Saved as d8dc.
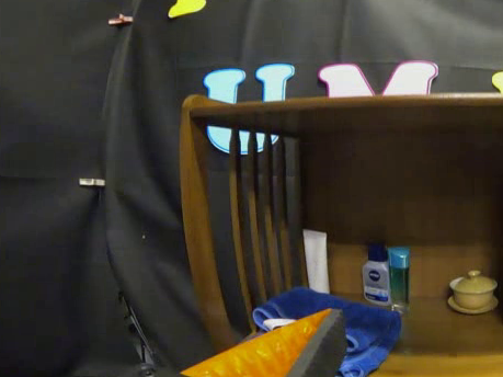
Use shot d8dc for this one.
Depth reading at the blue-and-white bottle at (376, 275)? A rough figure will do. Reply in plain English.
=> It's about 61cm away.
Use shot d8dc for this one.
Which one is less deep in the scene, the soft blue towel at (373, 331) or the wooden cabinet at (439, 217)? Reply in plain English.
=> The nearer one is the soft blue towel.
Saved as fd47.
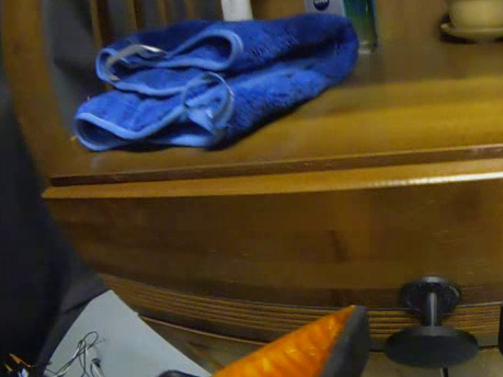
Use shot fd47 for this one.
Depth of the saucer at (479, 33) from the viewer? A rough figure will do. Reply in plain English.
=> 26cm.
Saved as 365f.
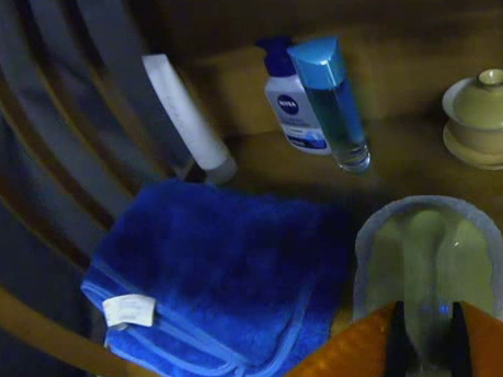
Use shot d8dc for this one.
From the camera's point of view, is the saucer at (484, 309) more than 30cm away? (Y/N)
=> Y
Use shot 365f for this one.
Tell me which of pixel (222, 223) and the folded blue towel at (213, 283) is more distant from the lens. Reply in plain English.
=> It would be pixel (222, 223).
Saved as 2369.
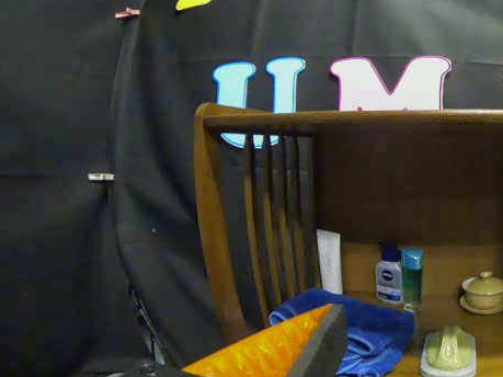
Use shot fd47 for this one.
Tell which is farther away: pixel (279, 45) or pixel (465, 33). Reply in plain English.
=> That would be pixel (465, 33).
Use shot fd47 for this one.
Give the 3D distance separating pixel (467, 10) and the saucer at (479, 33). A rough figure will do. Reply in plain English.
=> Estimated: 3cm.
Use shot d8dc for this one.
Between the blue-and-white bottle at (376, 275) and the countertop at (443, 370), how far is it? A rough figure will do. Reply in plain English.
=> Roughly 26cm.
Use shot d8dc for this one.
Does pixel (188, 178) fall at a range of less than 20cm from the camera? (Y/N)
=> N
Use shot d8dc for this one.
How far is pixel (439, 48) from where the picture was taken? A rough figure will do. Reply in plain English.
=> Depth: 90cm.
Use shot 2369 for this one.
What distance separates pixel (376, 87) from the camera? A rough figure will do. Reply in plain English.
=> 97cm, roughly.
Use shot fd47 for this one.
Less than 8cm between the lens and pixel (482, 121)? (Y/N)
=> N
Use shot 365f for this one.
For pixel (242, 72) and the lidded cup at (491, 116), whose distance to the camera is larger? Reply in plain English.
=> That's pixel (242, 72).
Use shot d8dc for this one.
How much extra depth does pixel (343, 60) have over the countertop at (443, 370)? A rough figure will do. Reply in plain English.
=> Roughly 66cm.
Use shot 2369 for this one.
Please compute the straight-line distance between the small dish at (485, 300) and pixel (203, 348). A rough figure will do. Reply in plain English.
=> 124cm
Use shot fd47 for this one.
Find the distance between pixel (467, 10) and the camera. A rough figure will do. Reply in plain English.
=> The camera is 26cm from pixel (467, 10).
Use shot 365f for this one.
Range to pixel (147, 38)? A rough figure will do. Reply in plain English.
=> 35cm, roughly.
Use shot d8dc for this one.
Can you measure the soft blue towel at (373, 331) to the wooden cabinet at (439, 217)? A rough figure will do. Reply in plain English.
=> 29cm
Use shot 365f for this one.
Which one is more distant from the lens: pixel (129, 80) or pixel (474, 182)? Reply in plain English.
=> Probably pixel (129, 80).
